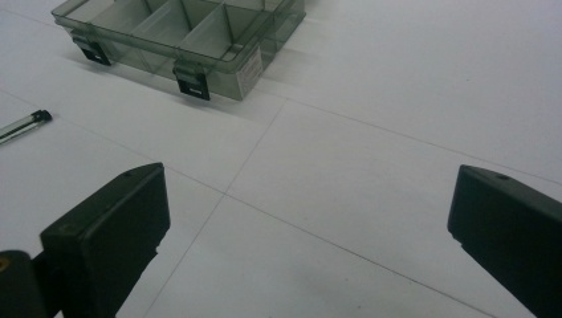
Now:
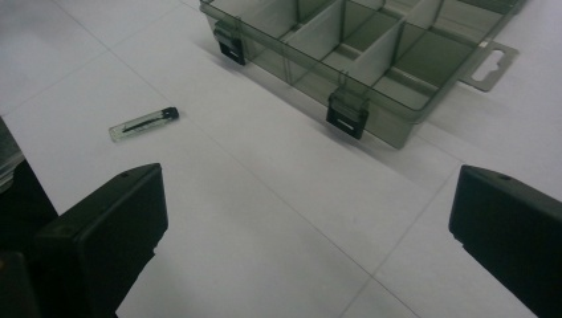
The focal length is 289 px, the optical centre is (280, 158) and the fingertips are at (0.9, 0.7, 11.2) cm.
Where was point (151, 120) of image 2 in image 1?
[22, 126]
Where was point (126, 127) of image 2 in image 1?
out of view
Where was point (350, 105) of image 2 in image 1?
[187, 71]
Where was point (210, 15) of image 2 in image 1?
[66, 26]
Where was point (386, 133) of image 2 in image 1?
[227, 90]
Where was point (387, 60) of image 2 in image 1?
[226, 38]
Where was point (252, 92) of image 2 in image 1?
[119, 85]
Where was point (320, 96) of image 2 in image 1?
[170, 74]
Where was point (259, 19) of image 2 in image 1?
[113, 23]
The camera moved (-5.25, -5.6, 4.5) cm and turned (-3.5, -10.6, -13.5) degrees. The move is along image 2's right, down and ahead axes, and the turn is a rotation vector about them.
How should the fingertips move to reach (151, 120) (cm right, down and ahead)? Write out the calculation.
In image 1: (22, 126)
Lens distortion: small
Corrected for the turn = (22, 126) rotated by (3.5, 10.6, 13.5) degrees = (116, 66)
Parallax in y = 66 - 120 = -54 px
Pixels from centre = 66 - 158 = -92 px
Depth = (focal length * move down - pixels from centre * move ahead) / parallax = (289 * (-5.6) - (-92) * 4.5) / (-54) = (-1618.4 - (-414)) / (-54) = -1204.4 / (-54) = 22.3 cm
Right of the camera = (x - centre x) * depth / focal length = (151 - 280) * 22.3 / 289 = -10.0 cm
Down from the camera = (y - centre y) * depth / focal length = (120 - 158) * 22.3 / 289 = -2.9 cm
Offset = (right, down, depth) - fingertips = (-10.0, -2.9, 22.3) - (0.9, 0.7, 11.2) = (-10.9, -3.6, 11.1) cm
If I closed now, would that point be between the fingertips? no
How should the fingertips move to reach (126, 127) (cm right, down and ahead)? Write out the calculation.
In image 1: out of view, so can't triangulate
Depth ≈ 21.6 cm
Right of the camera = (x - centre x) * depth / focal length = (126 - 280) * 21.6 / 289 = -11.5 cm
Down from the camera = (y - centre y) * depth / focal length = (127 - 158) * 21.6 / 289 = -2.3 cm
Offset = (right, down, depth) - fingertips = (-11.5, -2.3, 21.6) - (0.9, 0.7, 11.2) = (-12.4, -3.0, 10.4) cm
If I closed now, would that point be between the fingertips? no
